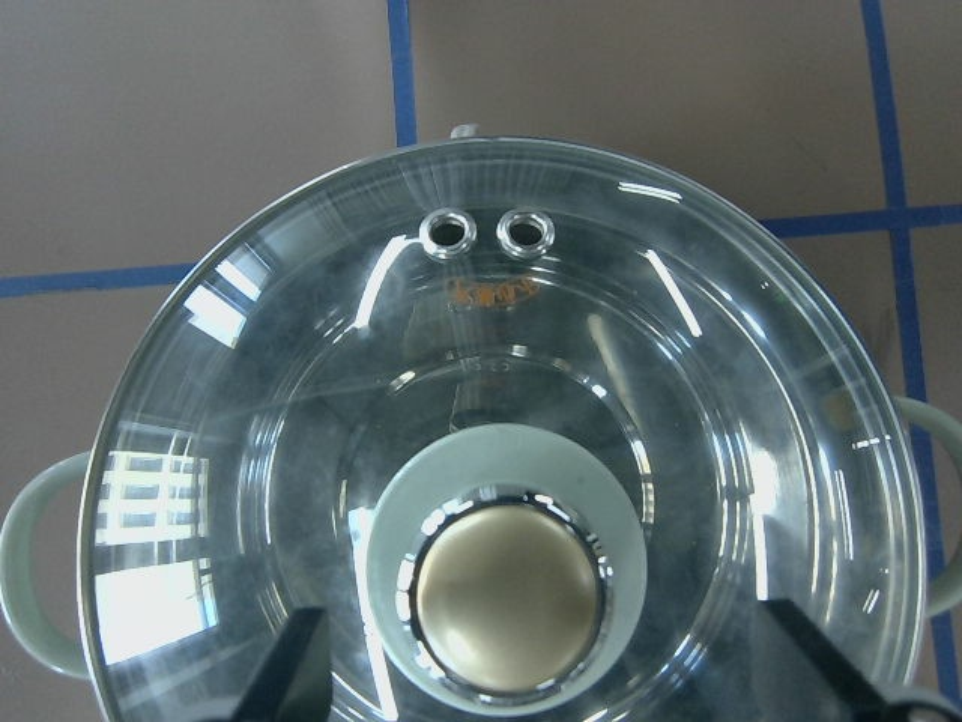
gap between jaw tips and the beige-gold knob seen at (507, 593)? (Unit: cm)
2.4
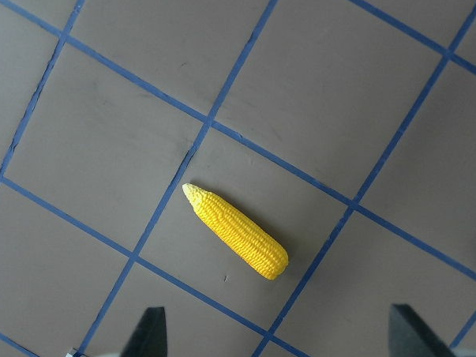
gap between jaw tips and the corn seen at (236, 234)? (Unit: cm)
33.7
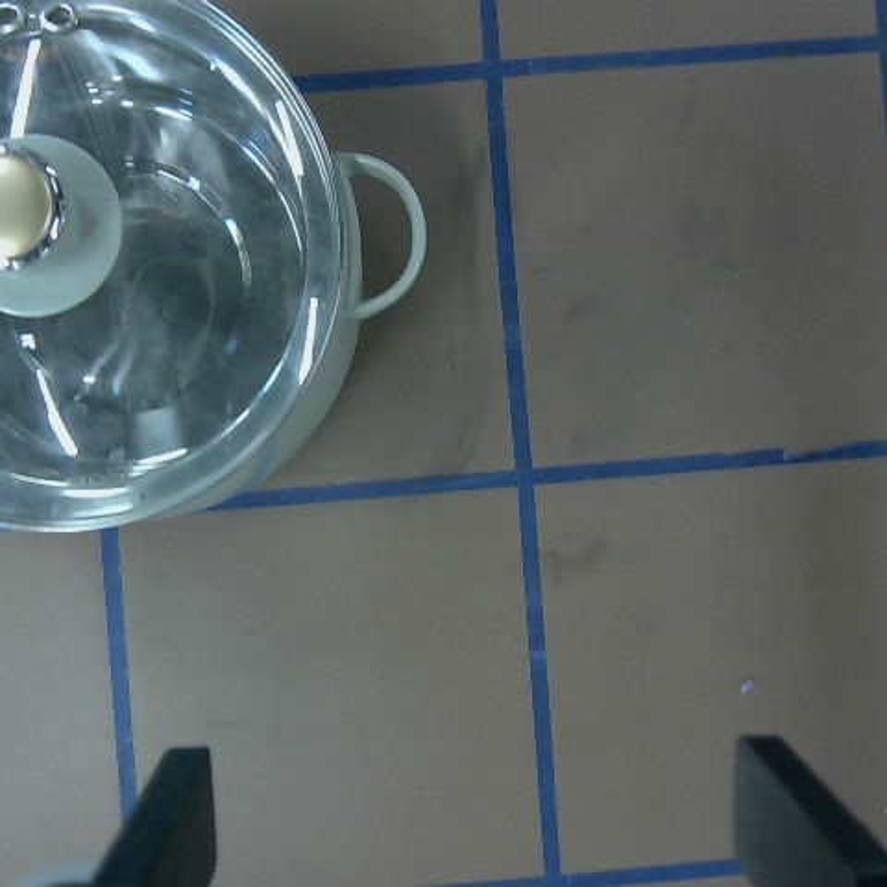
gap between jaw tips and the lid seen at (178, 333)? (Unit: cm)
33.8
